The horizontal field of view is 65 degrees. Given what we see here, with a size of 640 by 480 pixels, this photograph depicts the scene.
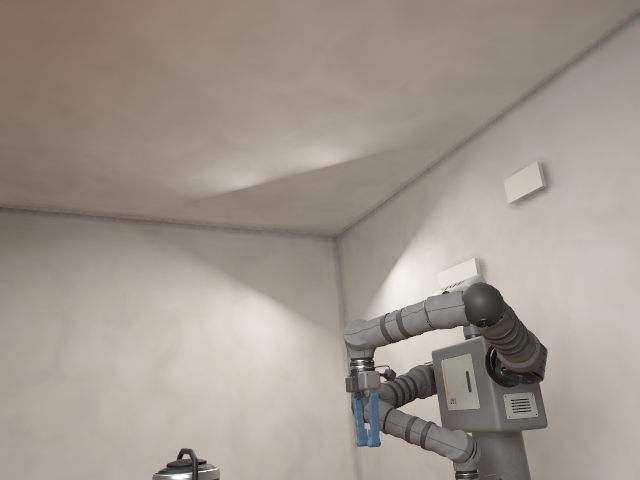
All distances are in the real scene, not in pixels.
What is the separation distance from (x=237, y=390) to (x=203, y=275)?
86.1cm

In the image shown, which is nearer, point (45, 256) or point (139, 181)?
point (139, 181)

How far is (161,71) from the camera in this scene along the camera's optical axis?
7.079 feet

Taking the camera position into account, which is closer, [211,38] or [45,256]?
[211,38]

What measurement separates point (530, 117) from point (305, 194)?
151.8 cm

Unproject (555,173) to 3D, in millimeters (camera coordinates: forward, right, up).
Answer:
(2344, 1094, 309)

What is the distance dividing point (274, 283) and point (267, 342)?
1.518 feet

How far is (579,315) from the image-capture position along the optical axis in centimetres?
217.5

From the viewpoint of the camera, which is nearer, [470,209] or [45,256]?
[470,209]

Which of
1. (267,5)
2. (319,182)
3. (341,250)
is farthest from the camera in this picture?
(341,250)

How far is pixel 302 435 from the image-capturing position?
11.937ft

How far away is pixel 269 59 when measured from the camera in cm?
213.7

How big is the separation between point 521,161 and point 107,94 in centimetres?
200.5

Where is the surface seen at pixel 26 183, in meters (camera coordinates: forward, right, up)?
(3.012, -1.752, 0.337)

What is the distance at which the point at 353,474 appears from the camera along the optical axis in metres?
3.70

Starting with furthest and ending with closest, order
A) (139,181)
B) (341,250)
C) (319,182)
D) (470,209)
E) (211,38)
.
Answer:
(341,250)
(319,182)
(139,181)
(470,209)
(211,38)

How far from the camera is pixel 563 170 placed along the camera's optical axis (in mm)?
2305

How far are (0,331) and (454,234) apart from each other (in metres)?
2.79

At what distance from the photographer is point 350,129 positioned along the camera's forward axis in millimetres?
2710

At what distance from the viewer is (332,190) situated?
3428 millimetres

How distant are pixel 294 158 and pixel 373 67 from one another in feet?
2.87

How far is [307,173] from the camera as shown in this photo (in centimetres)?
316.1

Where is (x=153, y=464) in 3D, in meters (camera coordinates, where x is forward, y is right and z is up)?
(3.176, -1.048, -1.413)
